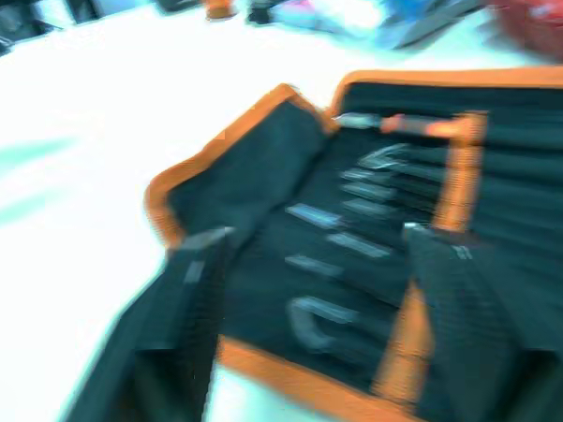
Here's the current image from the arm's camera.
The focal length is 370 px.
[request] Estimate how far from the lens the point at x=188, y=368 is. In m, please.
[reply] approximately 0.062 meters
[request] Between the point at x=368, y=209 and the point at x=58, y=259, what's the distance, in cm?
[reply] approximately 16.6 centimeters
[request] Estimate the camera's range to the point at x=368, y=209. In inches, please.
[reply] approximately 7.3 inches
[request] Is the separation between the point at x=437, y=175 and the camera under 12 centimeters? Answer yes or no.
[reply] no
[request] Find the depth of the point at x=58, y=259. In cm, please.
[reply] approximately 19.7 centimeters
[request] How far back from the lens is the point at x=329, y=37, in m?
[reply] approximately 0.410 meters
